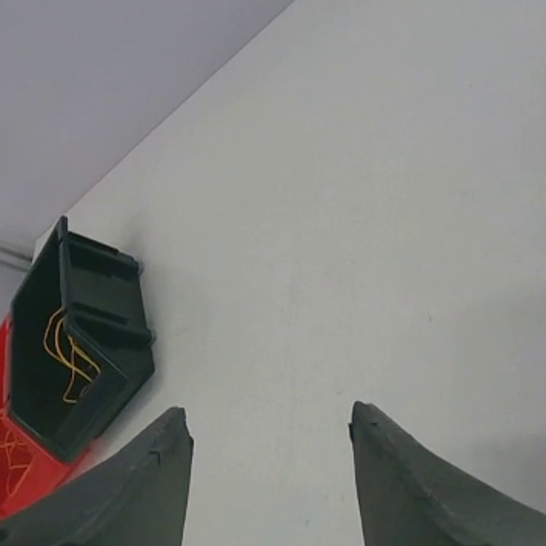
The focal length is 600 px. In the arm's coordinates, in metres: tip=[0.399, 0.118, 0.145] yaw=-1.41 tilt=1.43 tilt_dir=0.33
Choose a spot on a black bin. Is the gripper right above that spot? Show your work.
Black bin: at (79, 314)
Where the gripper would land: (540, 493)
Offset right in the picture ≈ -0.293 m
Offset up in the picture ≈ 0.176 m
Picture right, in the arm's axes = (cos(yaw), sin(yaw)) = (cos(-1.41), sin(-1.41)) = (0.160, -0.987)
Picture up, in the arm's axes = (-sin(yaw), cos(yaw)) = (0.987, 0.160)
Move = offset right · picture right + offset up · picture up = -0.293 · (0.160, -0.987) + 0.176 · (0.987, 0.160) = (0.127, 0.317) m
Goal = tip + move = (0.399, 0.118) + (0.127, 0.317) = (0.526, 0.435) m
Length of the move = √(0.127² + 0.317²) = 0.341 m
Lined up (within 0.02 m)? 0.341 ≥ 0.02, so no
